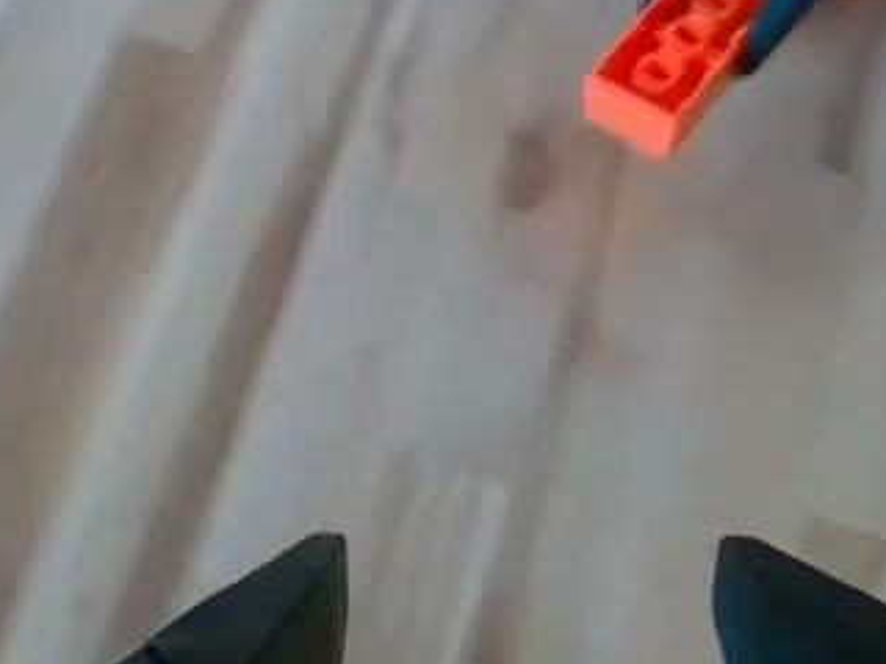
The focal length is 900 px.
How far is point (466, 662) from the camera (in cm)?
27.3
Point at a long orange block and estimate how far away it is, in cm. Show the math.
Location: (654, 87)
Edge pixels: (642, 14), (726, 77)
Size in the image = sqrt((726 - 642)^2 + (77 - 14)^2) = 105 px
Real size: about 3.3 cm
Depth = focal length * real size / size in the image = 900 * 3.3 / 105 = 28.3 cm
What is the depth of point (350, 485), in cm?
28.3
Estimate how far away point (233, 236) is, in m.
0.299
